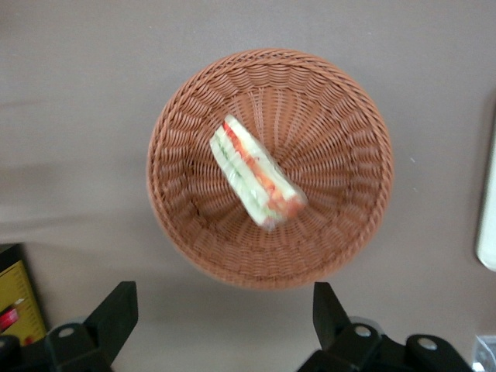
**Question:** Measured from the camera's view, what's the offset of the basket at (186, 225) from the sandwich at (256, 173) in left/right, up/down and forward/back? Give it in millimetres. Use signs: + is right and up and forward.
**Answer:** (-91, -64, +91)

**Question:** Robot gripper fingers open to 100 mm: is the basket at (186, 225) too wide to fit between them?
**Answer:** yes

